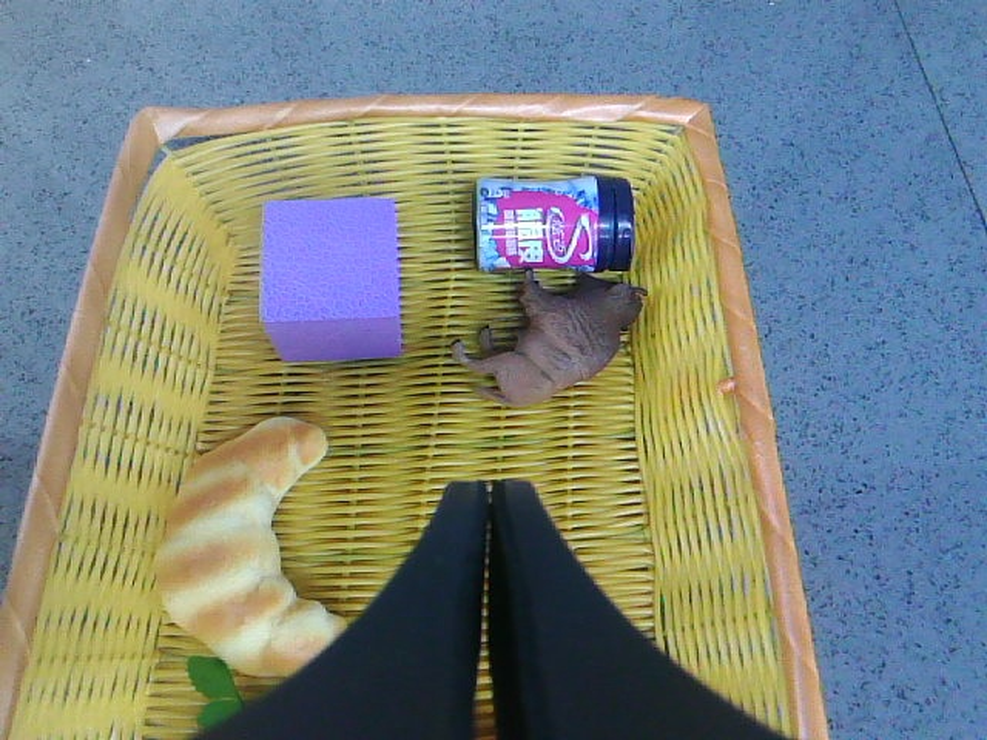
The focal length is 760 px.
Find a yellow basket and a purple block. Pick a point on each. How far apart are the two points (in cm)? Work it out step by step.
Yellow basket: pixel (653, 466), depth ≈ 35.9 cm
Purple block: pixel (330, 270), depth ≈ 34.1 cm
Offset in the image plane ≈ 17.4 cm
Depth offset = 35.9 − 34.1 = 1.8 cm
Total distance = √(offset in the image plane² + depth offset²) = √(17.4² + 1.8²) = 17.5 cm
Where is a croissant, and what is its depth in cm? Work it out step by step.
Pixel: (227, 594)
Opposite edges: (234, 438), (256, 674)
Size in pixels = √((256 − 234)² + (674 − 438)²) = 237 px
Actual size ≈ 10.0 cm
Depth = focal length × actual size ÷ size in pixels = 760 × 10.0 ÷ 237 = 32.1 cm
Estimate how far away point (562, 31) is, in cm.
48.8
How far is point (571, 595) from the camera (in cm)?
7.9
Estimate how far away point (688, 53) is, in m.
0.48
